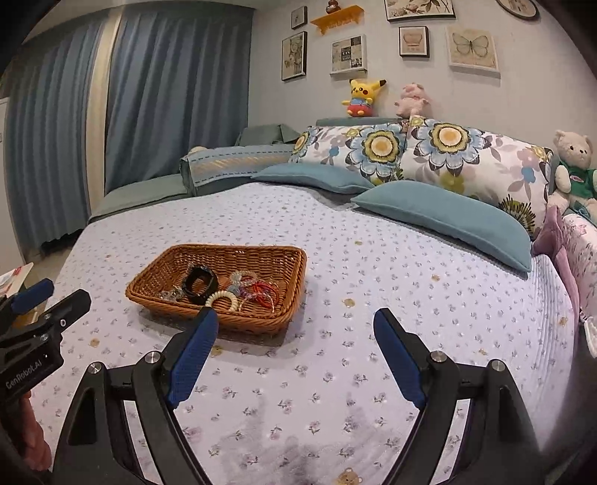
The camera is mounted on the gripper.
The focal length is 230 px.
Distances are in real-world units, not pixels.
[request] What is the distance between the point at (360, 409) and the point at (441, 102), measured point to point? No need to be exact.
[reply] 51 inches.
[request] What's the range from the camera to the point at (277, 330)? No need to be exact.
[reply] 12 inches.
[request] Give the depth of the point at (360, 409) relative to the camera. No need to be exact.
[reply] 8 inches.
